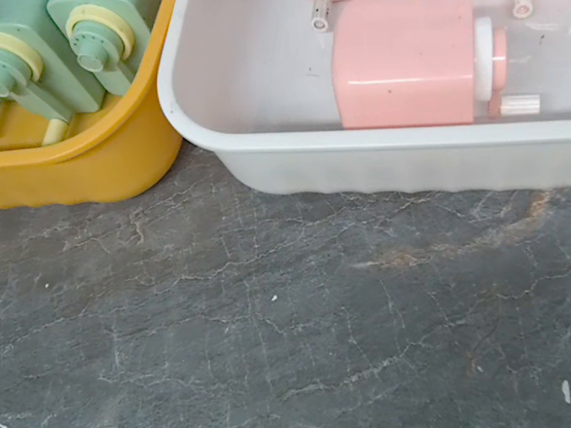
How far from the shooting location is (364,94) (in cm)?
24.7

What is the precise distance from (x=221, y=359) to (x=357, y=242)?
88 mm

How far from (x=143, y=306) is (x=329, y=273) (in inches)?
4.06

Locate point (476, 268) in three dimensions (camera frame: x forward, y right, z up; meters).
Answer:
(0.270, 0.095, -0.025)

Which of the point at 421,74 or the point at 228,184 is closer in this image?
the point at 421,74

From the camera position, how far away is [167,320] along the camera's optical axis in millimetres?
308

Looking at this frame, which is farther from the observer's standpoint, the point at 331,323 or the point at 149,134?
the point at 149,134

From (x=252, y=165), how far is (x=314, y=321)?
0.258ft

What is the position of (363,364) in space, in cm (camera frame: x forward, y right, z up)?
(26.6, 3.8, -6.6)

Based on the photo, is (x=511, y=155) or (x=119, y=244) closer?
(x=511, y=155)

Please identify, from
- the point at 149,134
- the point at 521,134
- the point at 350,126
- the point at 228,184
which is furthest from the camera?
the point at 228,184

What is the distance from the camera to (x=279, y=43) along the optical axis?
37.0 cm

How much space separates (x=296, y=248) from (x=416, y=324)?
0.076 m

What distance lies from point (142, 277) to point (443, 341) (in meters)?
0.167

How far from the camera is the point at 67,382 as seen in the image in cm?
30.8

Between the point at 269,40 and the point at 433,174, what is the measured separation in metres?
0.158

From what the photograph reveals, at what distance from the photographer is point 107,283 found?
33.0cm

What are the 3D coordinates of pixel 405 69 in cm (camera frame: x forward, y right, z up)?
(23.9, 5.3, 5.8)

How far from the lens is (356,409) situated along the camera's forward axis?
0.257 m

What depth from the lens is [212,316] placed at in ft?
0.990

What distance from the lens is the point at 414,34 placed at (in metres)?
0.244

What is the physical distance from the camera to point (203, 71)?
1.016 feet

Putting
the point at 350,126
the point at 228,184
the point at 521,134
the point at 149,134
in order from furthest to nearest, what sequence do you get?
the point at 228,184 → the point at 149,134 → the point at 350,126 → the point at 521,134
